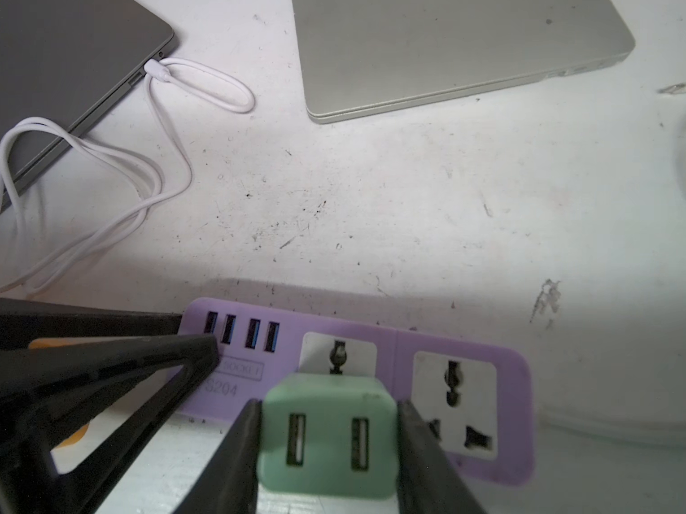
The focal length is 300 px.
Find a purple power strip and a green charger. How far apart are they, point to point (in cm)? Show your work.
Purple power strip: at (250, 369), depth ≈ 13.6 cm
Green charger: at (328, 451), depth ≈ 8.0 cm
Difference across the image ≈ 3.4 cm
Depth difference = 13.6 − 8.0 = 5.6 cm
Straight-line distance = √(difference across the image² + depth difference²) = √(3.4² + 5.6²) = 6.6 cm
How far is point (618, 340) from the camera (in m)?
0.154
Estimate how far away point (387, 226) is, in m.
0.184
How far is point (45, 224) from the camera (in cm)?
20.8
